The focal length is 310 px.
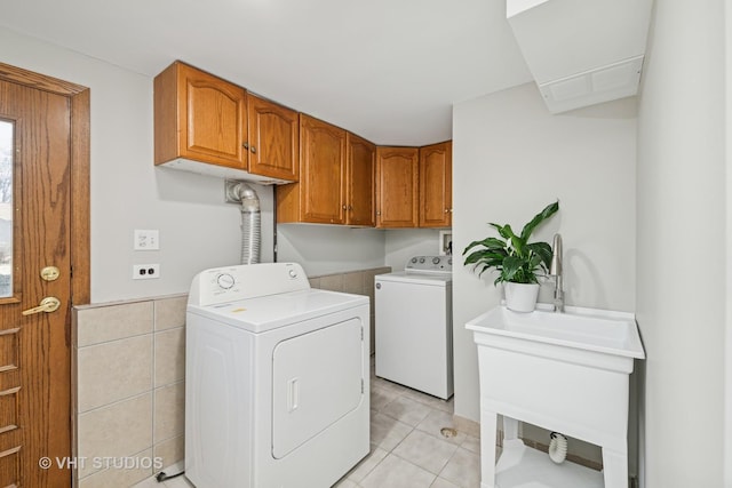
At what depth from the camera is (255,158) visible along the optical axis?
6.54 feet

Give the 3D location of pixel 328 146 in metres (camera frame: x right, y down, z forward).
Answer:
(-0.30, -0.79, 2.52)

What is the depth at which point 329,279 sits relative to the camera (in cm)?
294

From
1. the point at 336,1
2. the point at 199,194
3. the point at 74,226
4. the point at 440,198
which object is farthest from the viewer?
the point at 440,198

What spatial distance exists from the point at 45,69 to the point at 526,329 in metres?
2.75

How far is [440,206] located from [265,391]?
225cm

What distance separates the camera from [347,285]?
313cm

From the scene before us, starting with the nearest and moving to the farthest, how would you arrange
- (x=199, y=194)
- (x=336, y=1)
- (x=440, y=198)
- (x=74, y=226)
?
1. (x=336, y=1)
2. (x=74, y=226)
3. (x=199, y=194)
4. (x=440, y=198)

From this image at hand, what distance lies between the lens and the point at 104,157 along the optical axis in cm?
164

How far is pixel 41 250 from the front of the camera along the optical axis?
4.87 ft

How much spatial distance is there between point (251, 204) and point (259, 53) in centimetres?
95

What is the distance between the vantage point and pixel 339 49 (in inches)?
61.6

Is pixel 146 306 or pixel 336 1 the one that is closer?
pixel 336 1

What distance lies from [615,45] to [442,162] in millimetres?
1862

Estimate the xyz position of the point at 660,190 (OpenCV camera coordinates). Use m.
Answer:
(0.86, -0.16, 0.91)

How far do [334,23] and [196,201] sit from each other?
1345mm

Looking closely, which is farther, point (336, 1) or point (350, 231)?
point (350, 231)

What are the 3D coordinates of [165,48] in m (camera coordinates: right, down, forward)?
(-0.99, -0.96, 1.54)

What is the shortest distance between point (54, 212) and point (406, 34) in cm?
188

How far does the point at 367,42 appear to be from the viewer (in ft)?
4.95

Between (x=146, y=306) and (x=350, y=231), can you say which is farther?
(x=350, y=231)

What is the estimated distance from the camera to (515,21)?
41.7 inches

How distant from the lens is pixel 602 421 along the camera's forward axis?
4.02 feet
